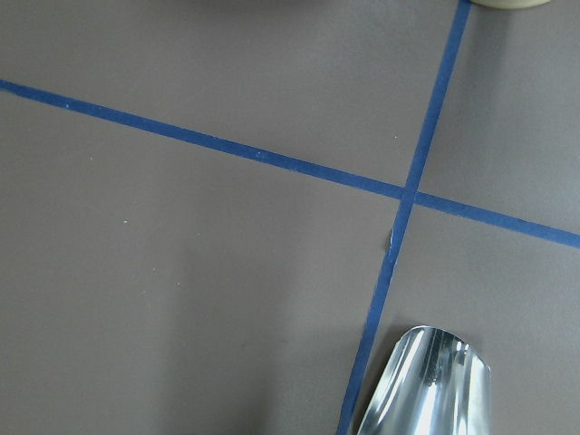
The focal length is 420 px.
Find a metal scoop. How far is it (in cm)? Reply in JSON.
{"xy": [430, 385], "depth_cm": 31.5}
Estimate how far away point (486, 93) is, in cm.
32.3
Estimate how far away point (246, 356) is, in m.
0.337
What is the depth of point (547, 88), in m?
0.320
